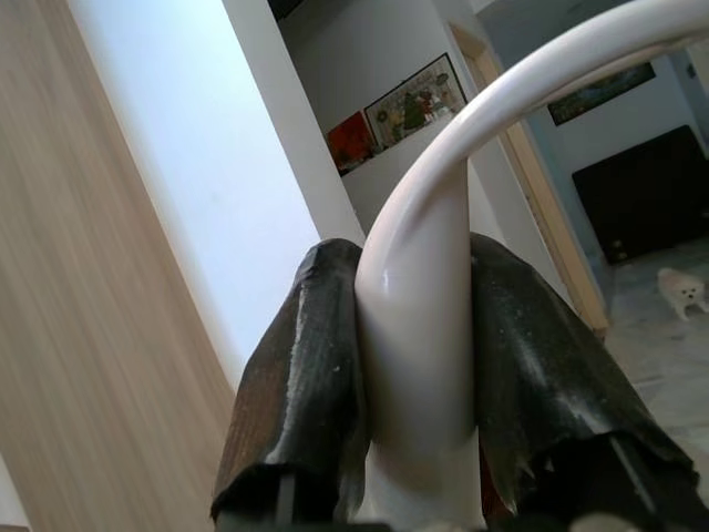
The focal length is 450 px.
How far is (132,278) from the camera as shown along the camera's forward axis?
3.260 feet

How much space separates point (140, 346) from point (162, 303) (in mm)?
112

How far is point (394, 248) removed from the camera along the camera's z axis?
0.067 m

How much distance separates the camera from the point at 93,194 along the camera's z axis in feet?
3.271

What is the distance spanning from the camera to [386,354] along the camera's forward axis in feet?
0.228

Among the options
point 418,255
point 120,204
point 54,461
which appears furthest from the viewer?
point 120,204

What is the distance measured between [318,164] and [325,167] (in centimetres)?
1.8

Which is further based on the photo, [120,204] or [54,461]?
[120,204]

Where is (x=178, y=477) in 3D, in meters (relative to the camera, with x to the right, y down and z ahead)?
(-0.361, 0.450, 0.915)

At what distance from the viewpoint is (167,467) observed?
0.906m

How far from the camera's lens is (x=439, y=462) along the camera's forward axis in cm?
7.4

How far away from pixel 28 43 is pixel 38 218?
0.422 meters

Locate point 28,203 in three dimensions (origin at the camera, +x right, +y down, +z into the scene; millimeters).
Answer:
(-654, -110, 894)

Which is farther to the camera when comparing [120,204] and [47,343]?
[120,204]

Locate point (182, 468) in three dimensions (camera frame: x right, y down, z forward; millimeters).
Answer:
(-359, 437, 927)

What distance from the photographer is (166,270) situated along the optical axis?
106.3cm

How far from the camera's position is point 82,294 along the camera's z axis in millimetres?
912

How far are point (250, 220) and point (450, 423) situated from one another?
876 mm

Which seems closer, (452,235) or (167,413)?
(452,235)

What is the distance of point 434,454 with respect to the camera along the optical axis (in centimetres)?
7.3

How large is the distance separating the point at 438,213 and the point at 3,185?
1076 mm

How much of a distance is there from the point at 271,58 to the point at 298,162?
23.4 centimetres

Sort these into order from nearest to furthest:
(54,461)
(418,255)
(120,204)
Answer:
(418,255) → (54,461) → (120,204)
